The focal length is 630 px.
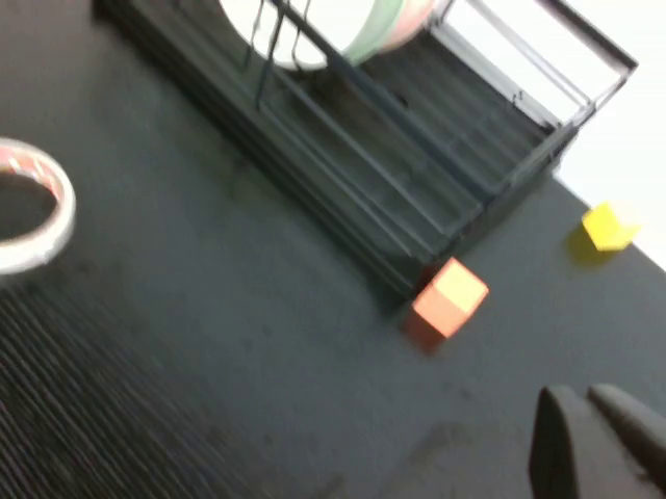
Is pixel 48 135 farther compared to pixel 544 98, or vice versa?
pixel 544 98

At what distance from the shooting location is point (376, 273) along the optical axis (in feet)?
1.673

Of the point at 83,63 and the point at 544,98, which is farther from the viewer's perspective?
the point at 544,98

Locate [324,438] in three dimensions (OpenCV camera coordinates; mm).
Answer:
(-4, 116, 417)

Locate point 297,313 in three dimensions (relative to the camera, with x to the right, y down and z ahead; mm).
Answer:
(-25, 37, 463)

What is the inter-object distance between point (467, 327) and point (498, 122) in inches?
10.74

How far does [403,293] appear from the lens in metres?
0.507

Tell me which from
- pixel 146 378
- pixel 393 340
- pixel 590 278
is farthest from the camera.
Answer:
pixel 590 278

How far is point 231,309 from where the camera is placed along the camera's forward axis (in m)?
0.446

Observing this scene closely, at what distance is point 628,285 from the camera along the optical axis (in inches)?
24.09

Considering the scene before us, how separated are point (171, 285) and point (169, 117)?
16.0 cm

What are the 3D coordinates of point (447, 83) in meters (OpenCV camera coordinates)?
(0.127, -0.195, 0.688)

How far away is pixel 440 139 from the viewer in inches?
24.89

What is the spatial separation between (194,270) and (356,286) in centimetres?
12.7

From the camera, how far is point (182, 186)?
0.490 metres

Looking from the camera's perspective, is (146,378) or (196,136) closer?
(146,378)

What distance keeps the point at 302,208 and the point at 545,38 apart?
336 mm

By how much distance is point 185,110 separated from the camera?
0.534m

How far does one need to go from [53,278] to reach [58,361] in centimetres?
6.0

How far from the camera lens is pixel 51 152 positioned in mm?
466

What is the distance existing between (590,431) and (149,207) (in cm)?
41.8

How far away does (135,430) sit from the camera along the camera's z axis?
37.7 cm

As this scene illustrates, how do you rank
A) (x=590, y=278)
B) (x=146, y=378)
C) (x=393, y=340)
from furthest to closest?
(x=590, y=278) → (x=393, y=340) → (x=146, y=378)
